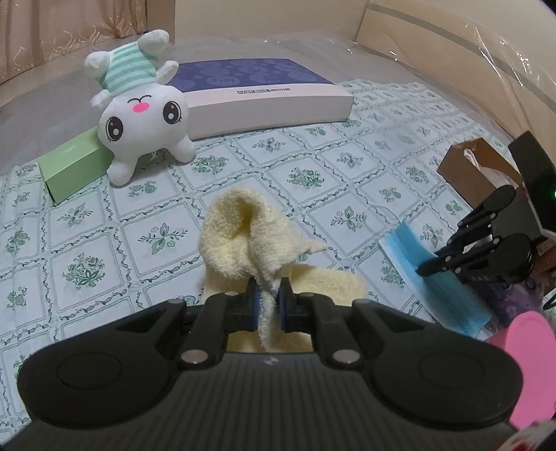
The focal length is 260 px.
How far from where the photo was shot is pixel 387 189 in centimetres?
36.3

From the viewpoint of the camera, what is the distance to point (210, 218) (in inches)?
5.74

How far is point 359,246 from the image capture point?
28.9 centimetres

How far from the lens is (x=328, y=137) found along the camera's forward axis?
0.43m

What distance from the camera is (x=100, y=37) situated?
1.11 metres

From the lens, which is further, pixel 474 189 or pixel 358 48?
pixel 358 48

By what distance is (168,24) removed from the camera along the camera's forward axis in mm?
895

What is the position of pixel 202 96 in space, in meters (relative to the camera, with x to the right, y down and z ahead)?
(-0.108, -0.195, 0.368)

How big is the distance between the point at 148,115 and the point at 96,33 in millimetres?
1694

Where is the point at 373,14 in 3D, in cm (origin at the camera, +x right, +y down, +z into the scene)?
(68.8, -138.3, 122.9)

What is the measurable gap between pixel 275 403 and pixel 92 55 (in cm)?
35.3

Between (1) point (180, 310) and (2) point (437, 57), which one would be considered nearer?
(1) point (180, 310)

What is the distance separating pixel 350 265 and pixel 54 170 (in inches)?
15.50

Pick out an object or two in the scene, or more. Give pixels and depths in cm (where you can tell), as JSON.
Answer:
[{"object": "brown paper bag", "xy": [479, 166]}, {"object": "flat purple-and-white box", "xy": [264, 93], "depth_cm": 39.8}, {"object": "pale yellow towel", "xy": [240, 235], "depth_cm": 14.5}, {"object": "white plush toy", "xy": [139, 114], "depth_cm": 25.8}, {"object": "green box", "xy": [75, 166], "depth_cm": 26.7}, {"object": "mask", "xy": [441, 287], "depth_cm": 25.7}]

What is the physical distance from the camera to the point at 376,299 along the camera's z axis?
245 mm

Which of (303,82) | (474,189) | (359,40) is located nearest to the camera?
(474,189)

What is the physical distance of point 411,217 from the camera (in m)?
0.33

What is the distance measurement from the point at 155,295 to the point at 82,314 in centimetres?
8.1
